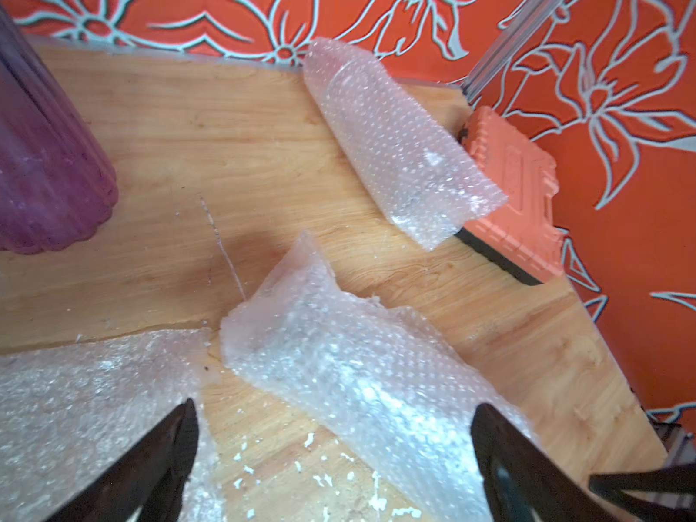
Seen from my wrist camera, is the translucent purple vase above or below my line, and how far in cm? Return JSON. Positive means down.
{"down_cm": -4.9}
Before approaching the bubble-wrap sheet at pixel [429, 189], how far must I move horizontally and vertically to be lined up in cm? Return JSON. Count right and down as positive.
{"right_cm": 10.3, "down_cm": 0.0}
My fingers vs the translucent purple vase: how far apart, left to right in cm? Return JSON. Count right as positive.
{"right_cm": -18.8}
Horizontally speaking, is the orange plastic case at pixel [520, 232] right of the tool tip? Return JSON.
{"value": true}
